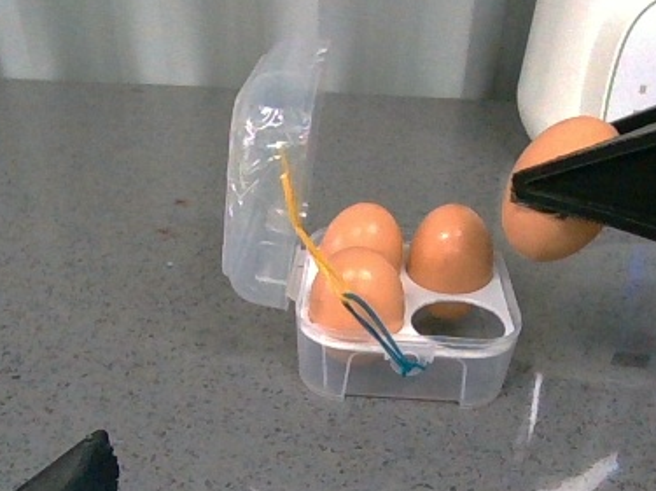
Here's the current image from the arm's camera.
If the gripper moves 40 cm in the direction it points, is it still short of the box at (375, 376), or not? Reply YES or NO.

NO

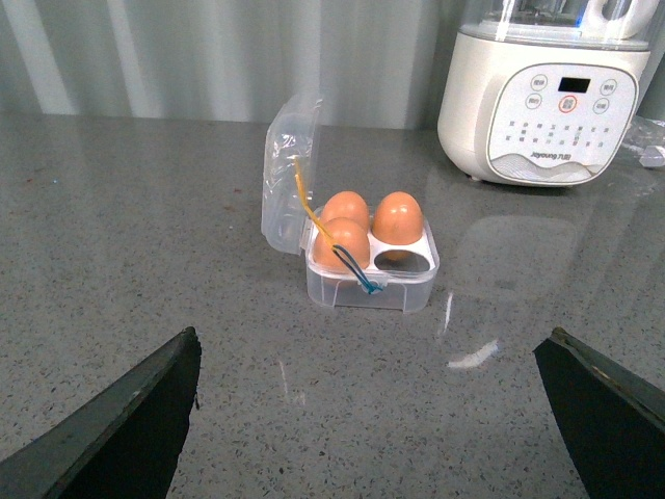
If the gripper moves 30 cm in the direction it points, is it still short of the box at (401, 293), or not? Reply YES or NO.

NO

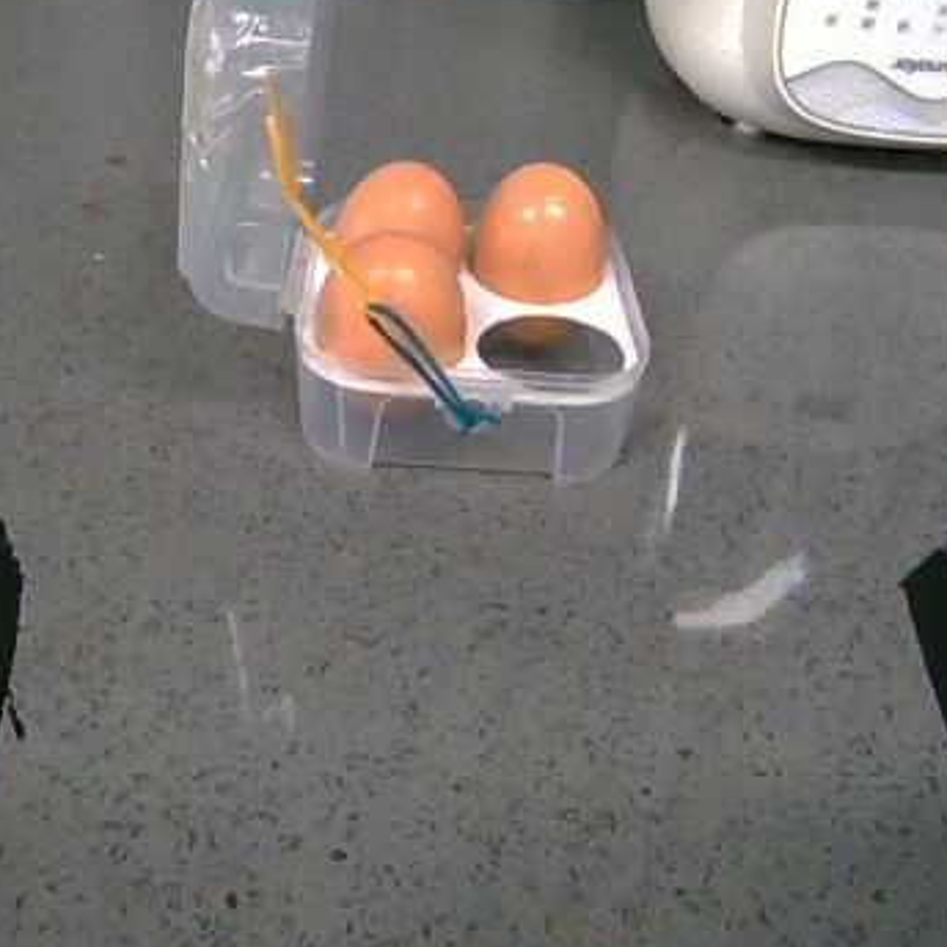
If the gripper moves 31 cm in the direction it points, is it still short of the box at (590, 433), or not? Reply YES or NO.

NO

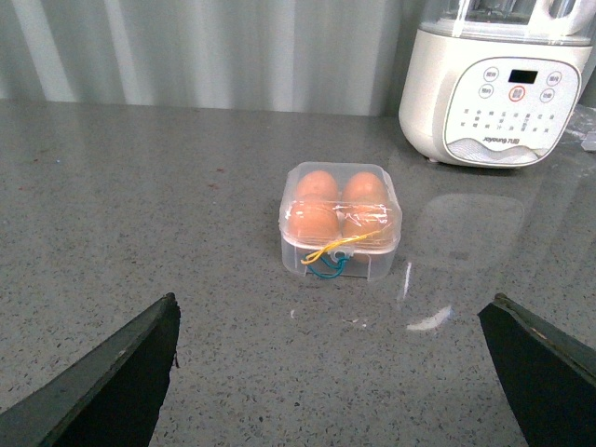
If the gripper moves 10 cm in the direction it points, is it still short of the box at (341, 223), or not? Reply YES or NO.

YES

